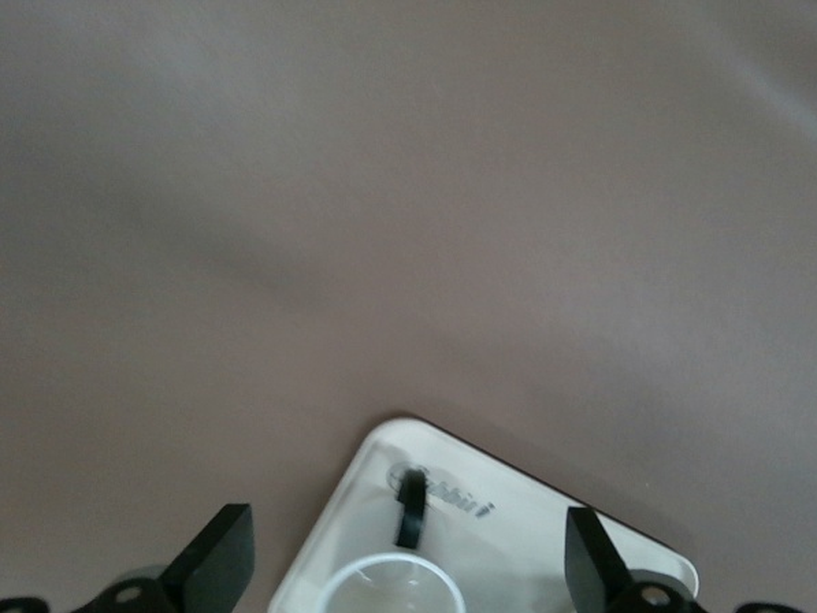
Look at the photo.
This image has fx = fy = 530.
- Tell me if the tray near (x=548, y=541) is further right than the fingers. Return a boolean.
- True
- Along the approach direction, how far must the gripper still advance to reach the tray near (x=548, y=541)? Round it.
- The tray near (x=548, y=541): 25 centimeters.
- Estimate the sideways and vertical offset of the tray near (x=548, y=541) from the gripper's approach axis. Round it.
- Move the gripper 9 centimeters to the right and 13 centimeters down.
